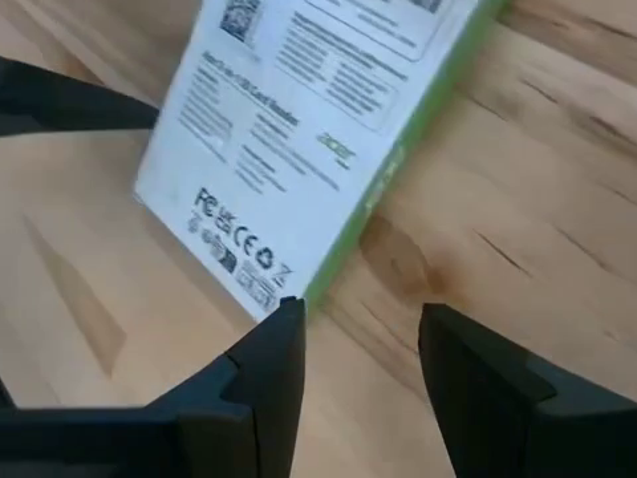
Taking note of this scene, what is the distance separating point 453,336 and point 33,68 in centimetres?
14.4

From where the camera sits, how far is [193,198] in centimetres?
15.4

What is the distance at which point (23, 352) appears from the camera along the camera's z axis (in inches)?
10.97

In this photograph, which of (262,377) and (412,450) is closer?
(262,377)

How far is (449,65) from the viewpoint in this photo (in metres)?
0.11

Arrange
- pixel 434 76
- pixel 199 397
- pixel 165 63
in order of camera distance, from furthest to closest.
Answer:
pixel 165 63 > pixel 434 76 > pixel 199 397

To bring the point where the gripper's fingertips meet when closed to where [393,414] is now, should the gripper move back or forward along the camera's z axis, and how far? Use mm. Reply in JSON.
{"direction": "forward", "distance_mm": 22}

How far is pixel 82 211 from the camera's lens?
0.731 feet

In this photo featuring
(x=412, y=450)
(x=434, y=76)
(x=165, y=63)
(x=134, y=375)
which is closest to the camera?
(x=434, y=76)

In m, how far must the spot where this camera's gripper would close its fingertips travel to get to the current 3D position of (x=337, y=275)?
0.03

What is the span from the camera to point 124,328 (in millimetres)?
210

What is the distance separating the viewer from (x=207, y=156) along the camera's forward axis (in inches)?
5.83

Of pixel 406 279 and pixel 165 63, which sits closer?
pixel 406 279

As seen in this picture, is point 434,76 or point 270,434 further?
point 434,76

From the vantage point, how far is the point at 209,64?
14.5 centimetres

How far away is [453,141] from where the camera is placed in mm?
114

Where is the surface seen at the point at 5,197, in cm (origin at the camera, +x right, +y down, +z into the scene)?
(-20.0, -2.7, 27.6)

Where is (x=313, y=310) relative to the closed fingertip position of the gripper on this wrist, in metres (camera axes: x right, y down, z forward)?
(-0.014, 0.005, 0.033)

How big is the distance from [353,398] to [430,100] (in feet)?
0.31

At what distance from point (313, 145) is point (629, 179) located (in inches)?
3.09

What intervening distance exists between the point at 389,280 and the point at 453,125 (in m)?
0.05

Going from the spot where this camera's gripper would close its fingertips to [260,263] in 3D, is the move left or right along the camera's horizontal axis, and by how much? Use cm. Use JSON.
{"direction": "left", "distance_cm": 3.1}

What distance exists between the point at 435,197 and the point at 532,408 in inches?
2.76

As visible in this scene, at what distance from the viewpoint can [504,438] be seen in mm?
64

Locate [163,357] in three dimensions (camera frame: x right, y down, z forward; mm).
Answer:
(-69, 53, 193)

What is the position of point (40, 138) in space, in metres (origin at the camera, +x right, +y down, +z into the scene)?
(-0.157, -0.057, 0.243)
